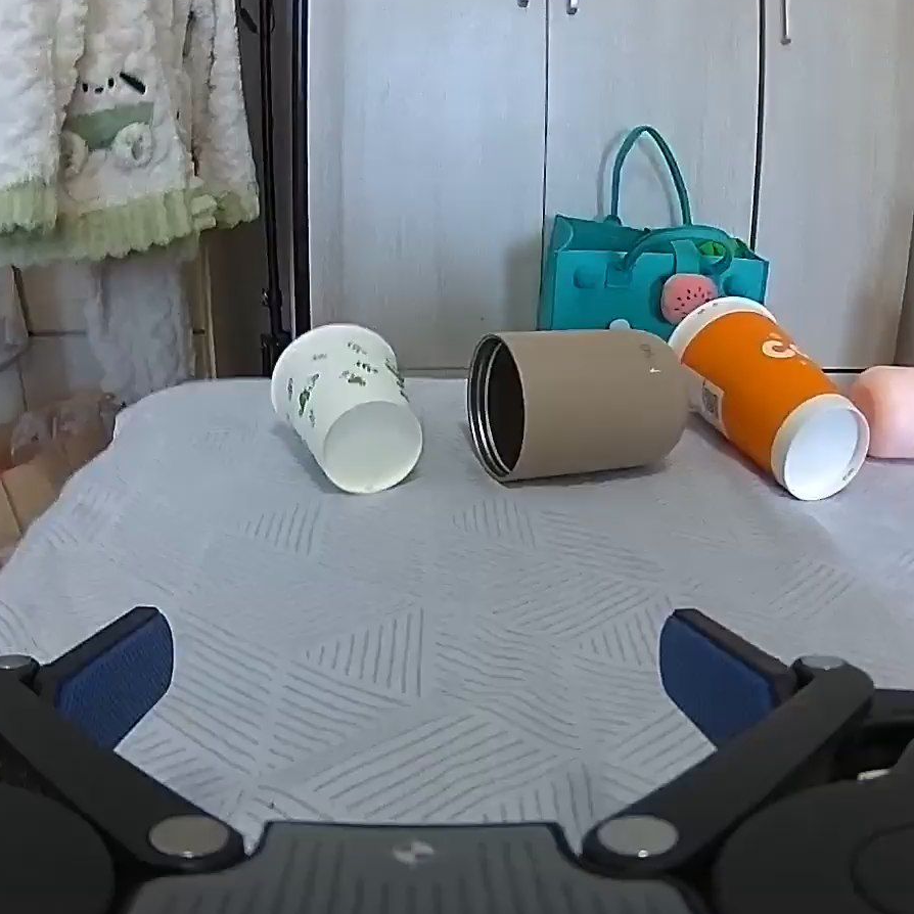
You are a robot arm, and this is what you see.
(1) To hide the part of the teal bag at (x=605, y=269), which half of the photo should you cover, the right or left? Format: JSON
Solution: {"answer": "right"}
(2) To make the orange cup bump the beige tumbler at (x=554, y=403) by a sideways shove, should the shove go rightward or leftward, as the camera sees it? Format: JSON
Solution: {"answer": "leftward"}
(3) If the beige tumbler is towed to the right on screen, is it being pulled toward the orange cup? Format: JSON
Solution: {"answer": "yes"}
